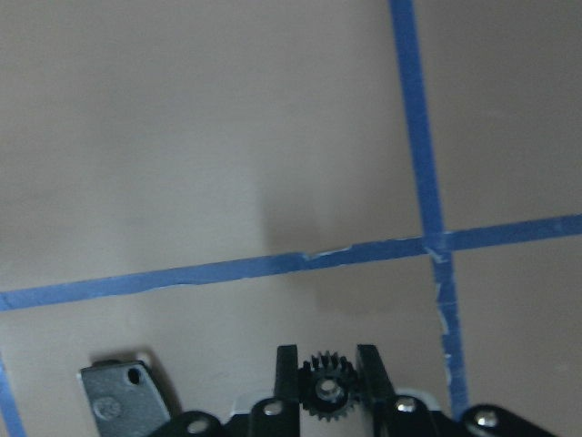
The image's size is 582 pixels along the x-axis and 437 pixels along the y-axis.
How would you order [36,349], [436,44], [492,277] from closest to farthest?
[436,44] → [492,277] → [36,349]

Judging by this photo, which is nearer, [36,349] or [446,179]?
[446,179]

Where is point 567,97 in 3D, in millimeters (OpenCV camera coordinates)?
(118, -52, 180)

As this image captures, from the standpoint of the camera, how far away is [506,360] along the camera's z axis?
0.207 m

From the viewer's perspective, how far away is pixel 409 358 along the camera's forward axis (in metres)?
0.210

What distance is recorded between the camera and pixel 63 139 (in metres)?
0.195

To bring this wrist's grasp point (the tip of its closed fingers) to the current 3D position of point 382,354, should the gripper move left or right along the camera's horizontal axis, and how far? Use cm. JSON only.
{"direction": "right", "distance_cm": 3.2}

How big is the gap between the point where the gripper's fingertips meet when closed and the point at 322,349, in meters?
0.051

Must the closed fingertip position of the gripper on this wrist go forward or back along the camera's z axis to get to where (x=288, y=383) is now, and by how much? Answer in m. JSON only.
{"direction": "back", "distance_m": 0.034}

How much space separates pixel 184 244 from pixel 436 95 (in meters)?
0.134

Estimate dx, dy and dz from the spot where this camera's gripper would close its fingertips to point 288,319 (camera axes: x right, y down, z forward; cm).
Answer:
(-1.5, -0.9, 4.8)

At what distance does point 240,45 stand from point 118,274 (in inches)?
4.82

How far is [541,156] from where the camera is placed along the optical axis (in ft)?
0.609

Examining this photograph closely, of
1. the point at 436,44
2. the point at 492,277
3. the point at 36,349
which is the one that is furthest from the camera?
the point at 36,349

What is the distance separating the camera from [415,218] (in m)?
0.194

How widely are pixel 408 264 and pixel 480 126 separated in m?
0.069

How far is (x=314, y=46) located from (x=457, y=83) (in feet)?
0.209

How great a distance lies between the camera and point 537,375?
208mm

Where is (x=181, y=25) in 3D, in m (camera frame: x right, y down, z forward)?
(-0.048, -0.084, 0.182)

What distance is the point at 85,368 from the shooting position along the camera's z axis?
21.2 centimetres

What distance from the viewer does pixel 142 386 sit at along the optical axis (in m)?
0.209

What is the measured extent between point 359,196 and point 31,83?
15.7 cm

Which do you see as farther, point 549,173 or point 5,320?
point 5,320

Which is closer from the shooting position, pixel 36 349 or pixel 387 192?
pixel 387 192

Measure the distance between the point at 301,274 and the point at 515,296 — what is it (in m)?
0.102

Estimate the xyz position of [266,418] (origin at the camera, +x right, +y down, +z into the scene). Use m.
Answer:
(-0.007, 0.052, 0.110)

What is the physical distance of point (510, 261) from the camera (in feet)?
0.644
